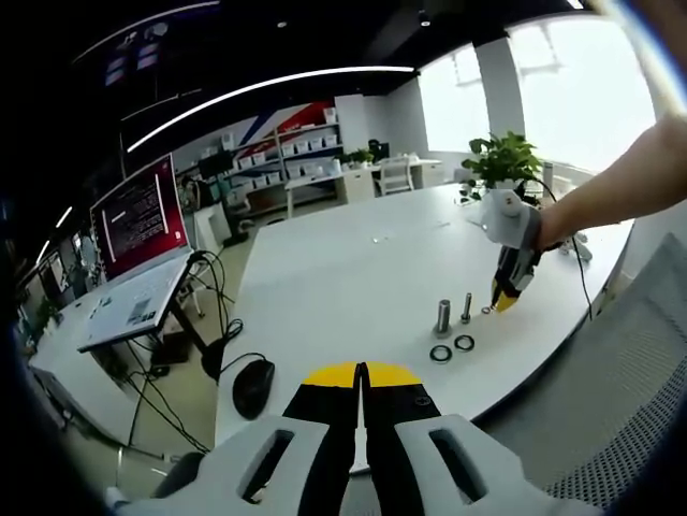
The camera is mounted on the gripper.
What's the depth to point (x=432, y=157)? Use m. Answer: 4.03
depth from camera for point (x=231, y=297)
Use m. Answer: 2.11
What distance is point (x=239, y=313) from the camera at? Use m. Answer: 0.51
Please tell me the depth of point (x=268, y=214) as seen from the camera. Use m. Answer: 4.85
